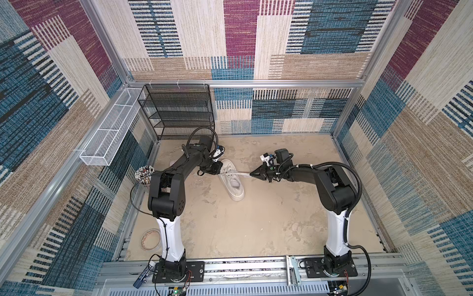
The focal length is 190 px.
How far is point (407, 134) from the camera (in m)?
0.729
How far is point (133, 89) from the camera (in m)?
0.951
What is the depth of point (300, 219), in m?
0.882
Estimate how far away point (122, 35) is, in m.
0.791
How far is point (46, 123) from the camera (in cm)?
55.4
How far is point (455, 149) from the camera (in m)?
0.566
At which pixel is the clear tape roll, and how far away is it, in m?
(151, 237), 0.831 m
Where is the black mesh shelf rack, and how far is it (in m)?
(175, 112), 1.119 m
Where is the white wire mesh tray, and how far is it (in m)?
(108, 138), 0.750 m
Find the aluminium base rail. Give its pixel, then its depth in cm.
(277, 276), 74.0 cm
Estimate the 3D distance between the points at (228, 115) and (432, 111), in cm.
88.4
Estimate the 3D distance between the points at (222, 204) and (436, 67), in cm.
96.4
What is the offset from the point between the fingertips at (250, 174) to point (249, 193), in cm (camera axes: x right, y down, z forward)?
-0.6, 10.2, -0.1
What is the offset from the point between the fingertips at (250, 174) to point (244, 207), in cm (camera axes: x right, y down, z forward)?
-3.6, 16.2, -4.1
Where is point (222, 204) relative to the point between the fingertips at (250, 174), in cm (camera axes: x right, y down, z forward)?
-14.2, 14.9, -3.1
